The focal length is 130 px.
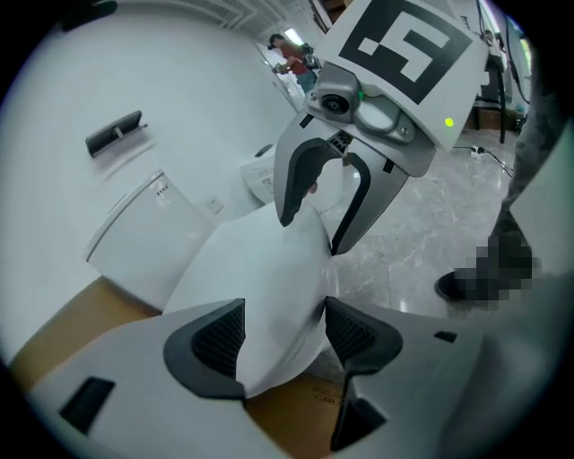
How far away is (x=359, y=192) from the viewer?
0.313ft

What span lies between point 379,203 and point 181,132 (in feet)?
3.32

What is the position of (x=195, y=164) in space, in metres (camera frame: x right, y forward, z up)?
(-0.530, 0.663, 0.389)

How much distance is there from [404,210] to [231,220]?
103.4cm

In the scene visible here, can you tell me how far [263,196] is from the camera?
940 millimetres

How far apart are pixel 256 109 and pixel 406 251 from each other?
1746 mm

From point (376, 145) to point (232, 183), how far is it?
3.139ft

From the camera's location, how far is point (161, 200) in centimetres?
33.7

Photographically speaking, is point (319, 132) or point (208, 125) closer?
point (319, 132)

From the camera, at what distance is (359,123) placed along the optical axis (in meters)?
0.07

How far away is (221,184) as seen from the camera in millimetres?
802

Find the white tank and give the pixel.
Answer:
[144, 241]

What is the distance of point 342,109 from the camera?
67mm

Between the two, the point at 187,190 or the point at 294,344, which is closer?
the point at 294,344

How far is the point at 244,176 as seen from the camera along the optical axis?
872 mm

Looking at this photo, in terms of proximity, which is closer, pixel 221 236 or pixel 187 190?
pixel 221 236

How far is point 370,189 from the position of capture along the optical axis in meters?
0.09

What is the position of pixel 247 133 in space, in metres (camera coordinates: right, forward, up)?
(-0.347, 1.021, 0.863)
